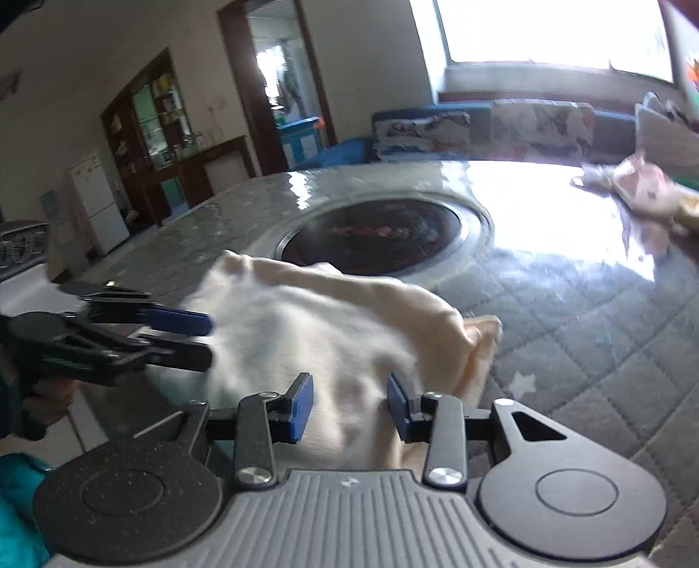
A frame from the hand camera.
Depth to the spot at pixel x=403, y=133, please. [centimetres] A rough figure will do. 173
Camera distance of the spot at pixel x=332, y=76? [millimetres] 1897
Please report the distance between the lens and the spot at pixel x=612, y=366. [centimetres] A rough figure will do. 16
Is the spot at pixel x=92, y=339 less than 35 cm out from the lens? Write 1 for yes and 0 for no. 1
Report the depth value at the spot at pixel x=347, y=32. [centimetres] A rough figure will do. 163
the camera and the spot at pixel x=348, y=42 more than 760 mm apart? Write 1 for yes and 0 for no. 1
